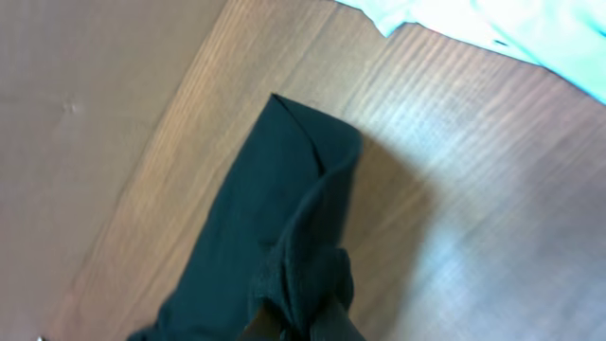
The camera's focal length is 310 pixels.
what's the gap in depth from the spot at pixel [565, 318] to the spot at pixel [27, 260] 0.255 m
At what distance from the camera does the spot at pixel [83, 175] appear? 0.486 m
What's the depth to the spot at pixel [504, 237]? 0.285 m
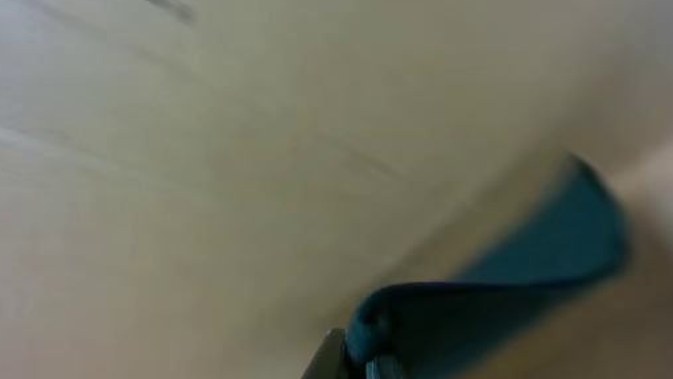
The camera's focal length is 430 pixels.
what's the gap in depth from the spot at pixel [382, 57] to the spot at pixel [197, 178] 0.072 m
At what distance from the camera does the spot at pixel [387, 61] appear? 0.405 m
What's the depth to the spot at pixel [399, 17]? 0.378 m
